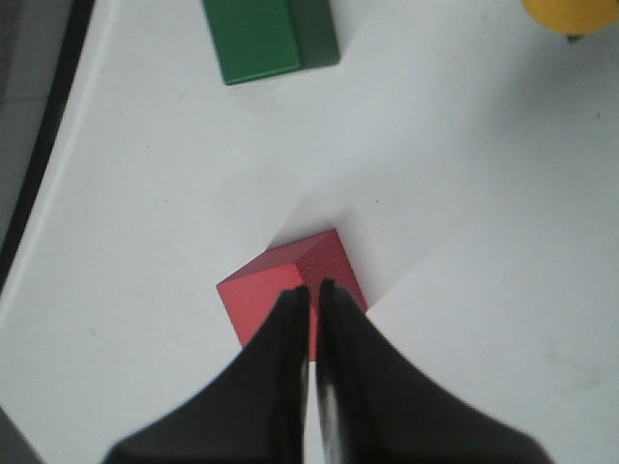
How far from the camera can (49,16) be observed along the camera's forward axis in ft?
0.98

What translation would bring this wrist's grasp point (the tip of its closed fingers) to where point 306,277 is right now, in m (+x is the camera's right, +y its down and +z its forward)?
(-0.002, 0.002, 0.138)

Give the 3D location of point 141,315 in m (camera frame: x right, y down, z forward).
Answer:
(-0.145, 0.089, 0.414)

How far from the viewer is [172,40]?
1.016 ft

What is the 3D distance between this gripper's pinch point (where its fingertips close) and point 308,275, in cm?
14.0

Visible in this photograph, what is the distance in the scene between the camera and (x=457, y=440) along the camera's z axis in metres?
0.05

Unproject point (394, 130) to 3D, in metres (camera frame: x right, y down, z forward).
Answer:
(0.046, -0.045, 0.262)

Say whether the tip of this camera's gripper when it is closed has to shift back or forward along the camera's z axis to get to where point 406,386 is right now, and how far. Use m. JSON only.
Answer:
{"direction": "back", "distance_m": 0.046}

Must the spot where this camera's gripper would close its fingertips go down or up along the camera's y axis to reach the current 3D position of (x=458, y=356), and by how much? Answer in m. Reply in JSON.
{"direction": "down", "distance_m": 0.052}

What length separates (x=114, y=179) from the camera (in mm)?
378

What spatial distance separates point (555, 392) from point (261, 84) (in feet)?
0.79

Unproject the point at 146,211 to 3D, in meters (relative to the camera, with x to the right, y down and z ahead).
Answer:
(-0.127, -0.001, 0.372)

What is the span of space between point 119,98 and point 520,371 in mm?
318

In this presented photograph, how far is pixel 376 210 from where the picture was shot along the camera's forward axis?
0.28 m

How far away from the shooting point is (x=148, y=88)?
0.33 m

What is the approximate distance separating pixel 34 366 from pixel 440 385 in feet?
1.46

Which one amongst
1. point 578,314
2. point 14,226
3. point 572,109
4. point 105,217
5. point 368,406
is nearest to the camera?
point 368,406

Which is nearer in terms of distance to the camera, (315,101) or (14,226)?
(315,101)

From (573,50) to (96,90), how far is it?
12.19 inches

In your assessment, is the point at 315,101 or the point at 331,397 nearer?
the point at 331,397

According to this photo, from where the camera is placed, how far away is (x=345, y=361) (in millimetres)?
78

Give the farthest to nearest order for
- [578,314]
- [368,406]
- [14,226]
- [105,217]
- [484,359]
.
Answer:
[14,226]
[105,217]
[484,359]
[578,314]
[368,406]

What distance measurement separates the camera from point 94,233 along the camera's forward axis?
16.12 inches

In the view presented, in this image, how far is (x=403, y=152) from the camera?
0.863 ft

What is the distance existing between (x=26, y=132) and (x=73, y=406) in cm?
30.6

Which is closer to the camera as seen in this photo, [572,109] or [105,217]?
[572,109]

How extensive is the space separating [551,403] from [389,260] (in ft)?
0.38
